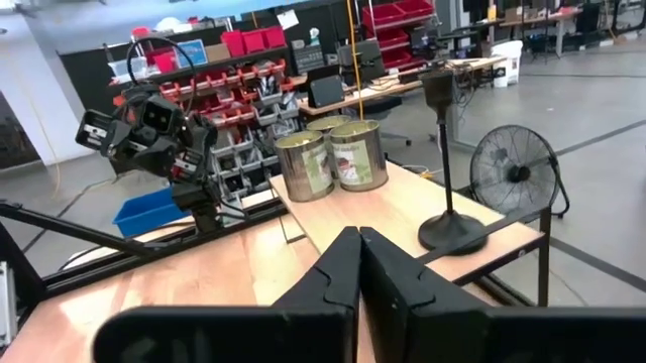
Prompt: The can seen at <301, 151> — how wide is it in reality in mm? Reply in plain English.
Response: The can seen at <301, 151> has a width of 72 millimetres.

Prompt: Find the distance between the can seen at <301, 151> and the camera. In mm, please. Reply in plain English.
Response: The depth of the can seen at <301, 151> is 470 millimetres.

